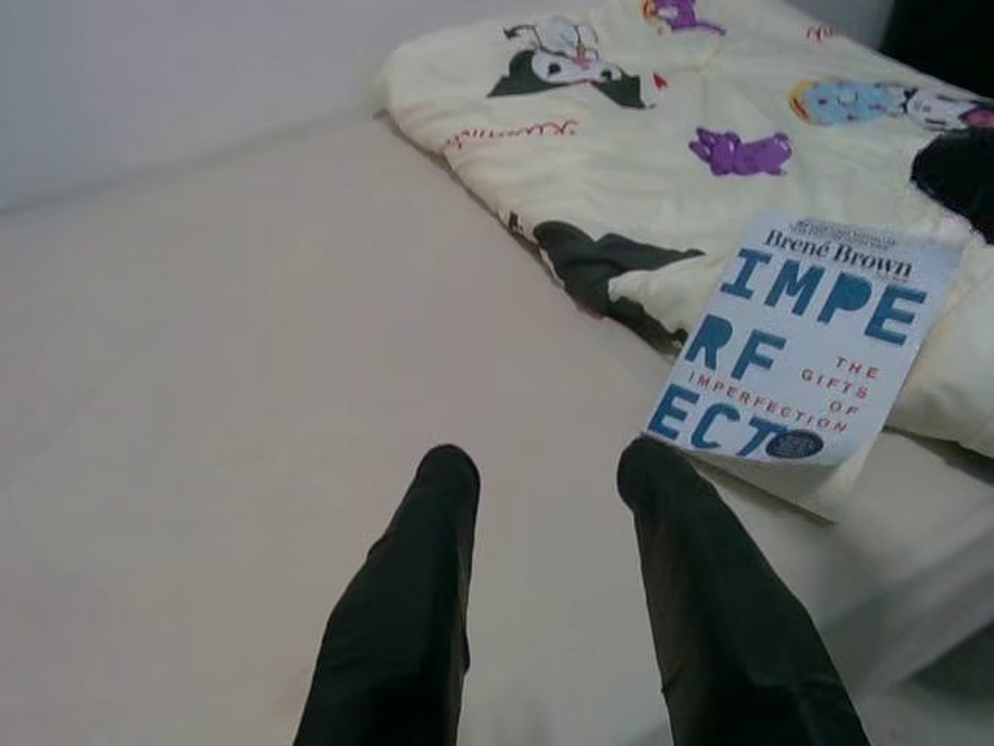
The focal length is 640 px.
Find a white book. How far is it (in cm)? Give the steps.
Pixel: (802, 356)
Edge pixels: (712, 295), (901, 387)
Size in pixels = sqrt((901 - 712)^2 + (387 - 295)^2) = 210 px
Actual size: about 14.4 cm
Distance = focal length * actual size / size in pixels = 640 * 14.4 / 210 = 43.9 cm
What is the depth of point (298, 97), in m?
0.891
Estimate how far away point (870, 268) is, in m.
0.448
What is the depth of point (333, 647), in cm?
6.5
